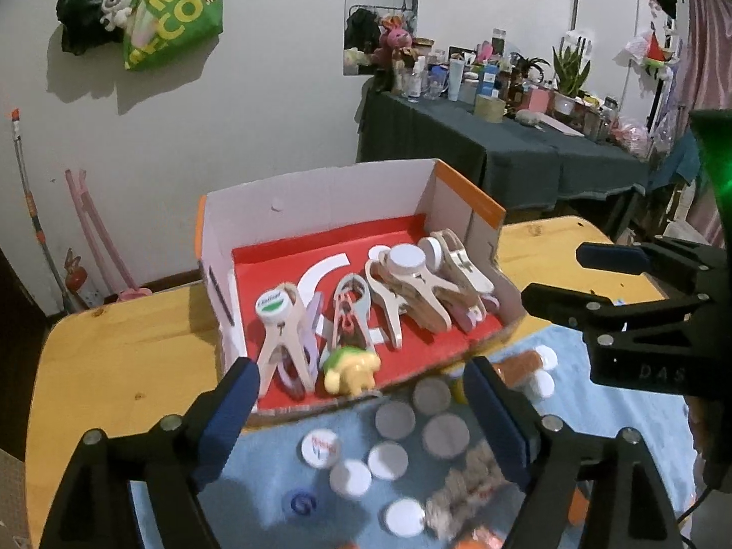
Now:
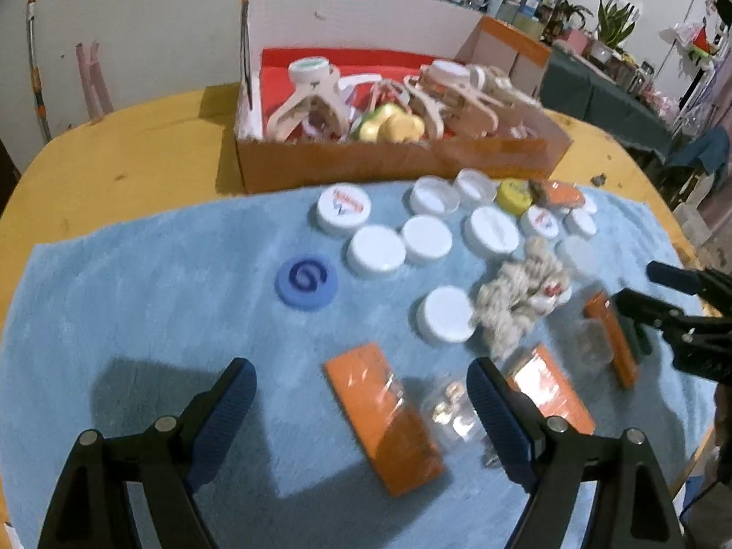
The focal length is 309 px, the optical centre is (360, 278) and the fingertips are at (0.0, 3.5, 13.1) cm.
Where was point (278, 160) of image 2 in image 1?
[266, 418]
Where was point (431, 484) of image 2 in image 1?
out of view
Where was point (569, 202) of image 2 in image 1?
[523, 377]
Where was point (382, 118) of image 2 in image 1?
[341, 367]
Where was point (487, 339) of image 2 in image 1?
[434, 531]
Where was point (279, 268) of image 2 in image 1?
[283, 495]
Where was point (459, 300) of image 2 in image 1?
[413, 507]
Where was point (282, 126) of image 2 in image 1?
[263, 372]
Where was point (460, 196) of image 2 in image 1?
[416, 415]
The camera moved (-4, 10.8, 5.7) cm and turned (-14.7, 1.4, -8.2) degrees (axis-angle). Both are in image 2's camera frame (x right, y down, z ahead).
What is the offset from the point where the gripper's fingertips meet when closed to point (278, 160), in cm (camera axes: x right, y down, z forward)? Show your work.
Same point in image 1: (266, 418)
Lens distortion: too large to triangulate
Estimated depth ≈ 16.8 cm
Right of the camera ≈ -4.8 cm
Down from the camera ≈ -6.9 cm
From the fingertips = (right, down, depth) - fingertips = (-4.8, -6.9, 16.8) - (0.0, 3.5, 13.1) = (-4.8, -10.4, 3.7) cm
Would closing now pinch that exact spot? no
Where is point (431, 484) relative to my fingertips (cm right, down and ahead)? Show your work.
Same point in image 1: out of view, so can't triangulate
Estimated depth ≈ 11.8 cm
Right of the camera ≈ 3.3 cm
Down from the camera ≈ 9.6 cm
From the fingertips = (right, down, depth) - fingertips = (3.3, 9.6, 11.8) - (0.0, 3.5, 13.1) = (3.3, 6.1, -1.3) cm
Would closing now pinch that exact spot? no
